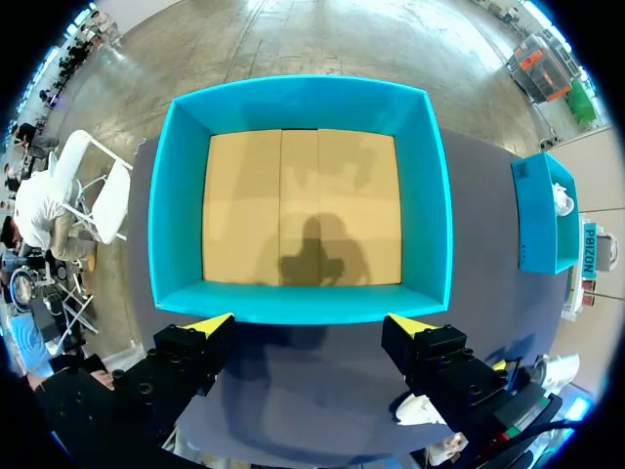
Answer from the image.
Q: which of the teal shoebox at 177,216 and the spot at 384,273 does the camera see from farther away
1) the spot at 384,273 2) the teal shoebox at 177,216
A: 1
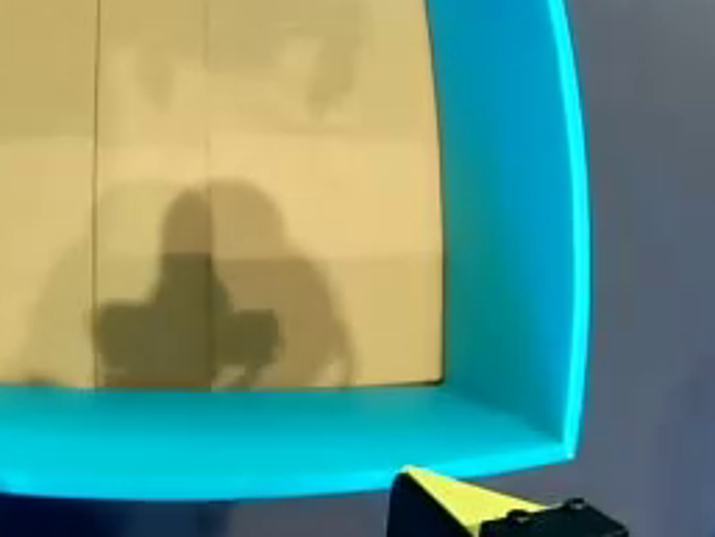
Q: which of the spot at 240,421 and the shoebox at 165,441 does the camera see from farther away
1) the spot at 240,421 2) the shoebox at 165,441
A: 1
